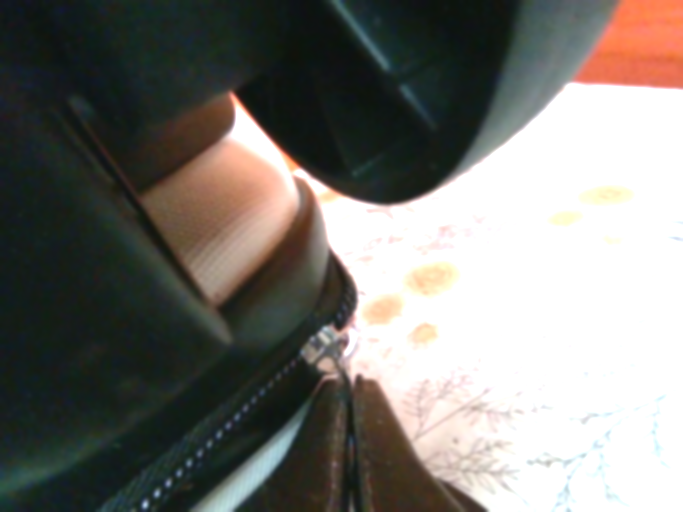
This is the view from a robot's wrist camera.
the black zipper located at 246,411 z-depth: 8.6 cm
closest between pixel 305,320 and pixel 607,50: pixel 305,320
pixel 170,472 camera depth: 7.9 cm
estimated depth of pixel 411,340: 23.8 cm
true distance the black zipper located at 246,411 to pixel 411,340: 16.4 cm
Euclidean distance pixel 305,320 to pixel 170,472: 4.1 cm
